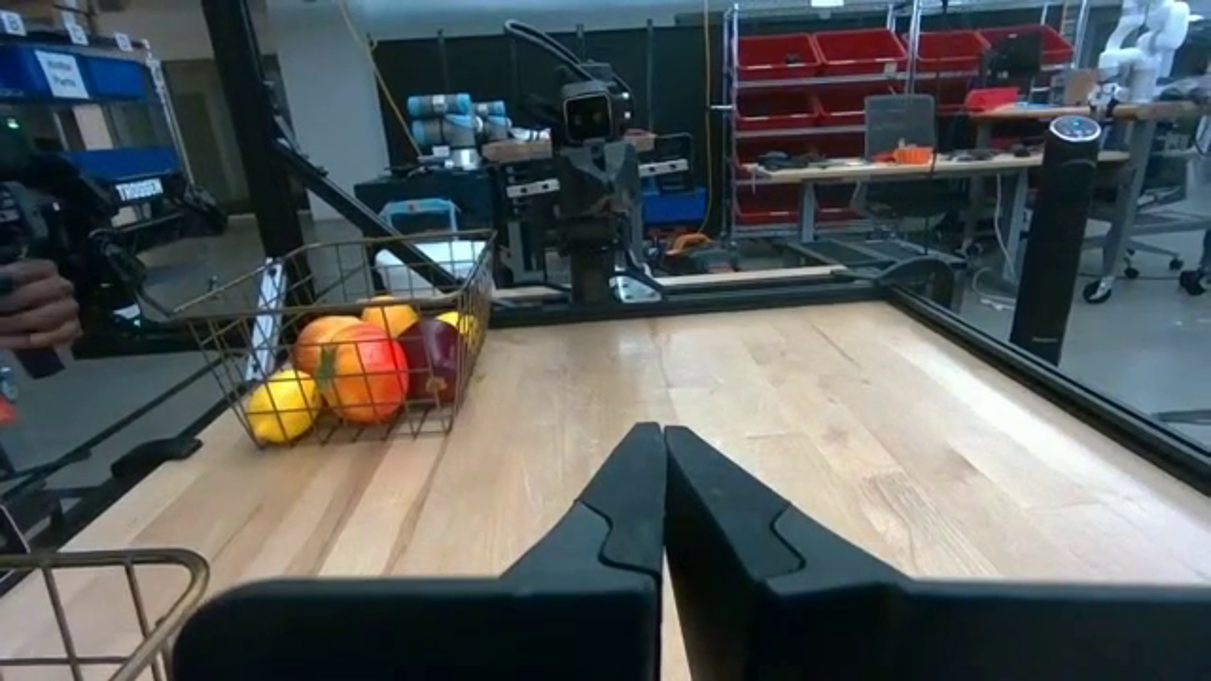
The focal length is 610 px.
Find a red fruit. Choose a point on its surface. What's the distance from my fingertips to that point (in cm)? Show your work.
Where the fingertips would meet: at (671, 447), depth: about 10.9 cm
Red fruit: at (430, 341), depth: about 53.8 cm
Ahead = object depth - fingertip depth = 53.8 - 10.9 = 42.9 cm
Right of the fingertips: about -17.0 cm
Down from the fingertips: about -2.0 cm
Straight-line distance = sqrt(ahead^2 + right^2 + down^2) = sqrt(42.9^2 + (-17.0)^2 + (-2.0)^2) = 46.2 cm
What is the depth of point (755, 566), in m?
0.060
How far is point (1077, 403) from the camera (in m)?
0.476
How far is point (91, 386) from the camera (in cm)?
293.6
